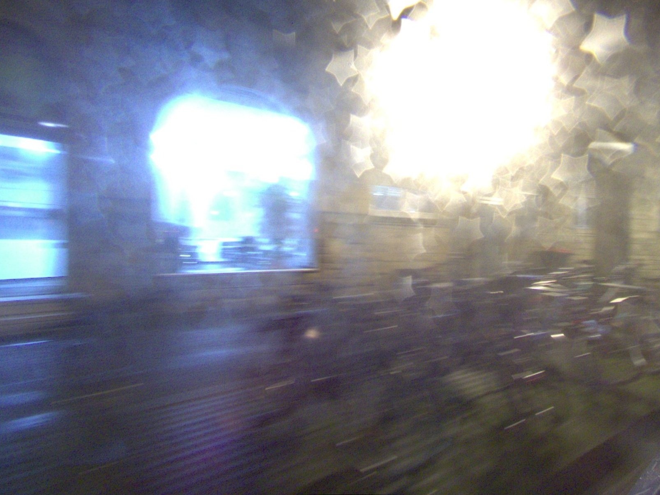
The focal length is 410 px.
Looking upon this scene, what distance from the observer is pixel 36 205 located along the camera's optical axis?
5.63 m

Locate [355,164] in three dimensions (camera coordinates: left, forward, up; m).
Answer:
(-0.53, 8.34, 1.63)

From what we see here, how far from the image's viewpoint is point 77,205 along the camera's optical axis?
5711mm

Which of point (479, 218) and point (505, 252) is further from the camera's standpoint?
point (505, 252)

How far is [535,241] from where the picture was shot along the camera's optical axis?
10.9 m

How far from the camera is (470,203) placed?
9.84m

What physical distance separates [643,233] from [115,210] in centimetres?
1416

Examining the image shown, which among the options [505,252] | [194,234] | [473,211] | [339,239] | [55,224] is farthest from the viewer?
[505,252]

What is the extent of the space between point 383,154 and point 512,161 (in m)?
3.99

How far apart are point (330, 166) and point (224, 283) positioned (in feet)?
9.83

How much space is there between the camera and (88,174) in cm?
579

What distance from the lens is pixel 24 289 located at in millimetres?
5945

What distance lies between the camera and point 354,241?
8323mm

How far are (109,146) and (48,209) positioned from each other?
1.13 metres

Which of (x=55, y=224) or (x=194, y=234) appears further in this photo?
(x=194, y=234)

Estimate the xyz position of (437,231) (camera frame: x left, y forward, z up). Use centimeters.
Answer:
(-249, 929, 36)

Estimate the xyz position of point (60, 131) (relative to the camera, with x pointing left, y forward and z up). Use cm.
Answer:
(364, 573, 151)

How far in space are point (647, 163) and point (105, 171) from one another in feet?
44.4

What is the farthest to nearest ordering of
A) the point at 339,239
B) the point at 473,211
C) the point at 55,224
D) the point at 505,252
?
the point at 505,252
the point at 473,211
the point at 339,239
the point at 55,224

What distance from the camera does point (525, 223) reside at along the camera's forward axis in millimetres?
10684

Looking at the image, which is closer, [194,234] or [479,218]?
[194,234]

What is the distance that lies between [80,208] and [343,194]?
446 centimetres

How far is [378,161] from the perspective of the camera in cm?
885
